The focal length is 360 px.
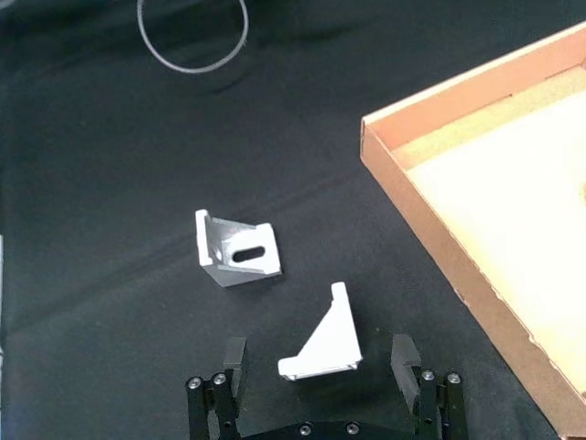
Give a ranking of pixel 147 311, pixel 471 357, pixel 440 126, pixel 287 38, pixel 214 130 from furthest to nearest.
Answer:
pixel 287 38, pixel 214 130, pixel 440 126, pixel 147 311, pixel 471 357

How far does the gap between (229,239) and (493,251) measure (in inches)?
6.50

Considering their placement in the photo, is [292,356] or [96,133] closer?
[292,356]

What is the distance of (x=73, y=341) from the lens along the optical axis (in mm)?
221

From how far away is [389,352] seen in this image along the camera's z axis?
0.200 m

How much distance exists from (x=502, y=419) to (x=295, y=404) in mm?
105

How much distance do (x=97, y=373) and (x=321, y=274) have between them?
0.145m

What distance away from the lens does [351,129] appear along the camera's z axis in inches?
11.03

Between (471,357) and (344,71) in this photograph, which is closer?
(471,357)

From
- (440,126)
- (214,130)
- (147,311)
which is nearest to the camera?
(147,311)

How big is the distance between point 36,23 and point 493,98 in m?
0.476

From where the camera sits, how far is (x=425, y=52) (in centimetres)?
31.5

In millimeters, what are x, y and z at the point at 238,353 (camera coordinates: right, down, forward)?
(-22, 54, 146)

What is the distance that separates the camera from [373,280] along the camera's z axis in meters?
0.221

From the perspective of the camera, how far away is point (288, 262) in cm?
23.2

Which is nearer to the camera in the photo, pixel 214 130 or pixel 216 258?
pixel 216 258

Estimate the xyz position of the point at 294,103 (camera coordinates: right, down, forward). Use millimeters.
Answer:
(2, -98, 300)

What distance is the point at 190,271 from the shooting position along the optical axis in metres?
0.235

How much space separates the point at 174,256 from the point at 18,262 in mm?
115

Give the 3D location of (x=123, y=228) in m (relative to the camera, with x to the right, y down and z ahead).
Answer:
(-0.121, 0.006, 0.257)

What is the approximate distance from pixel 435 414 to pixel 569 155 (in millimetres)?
222

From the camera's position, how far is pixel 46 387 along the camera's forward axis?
0.687 ft

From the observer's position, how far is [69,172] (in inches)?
11.36
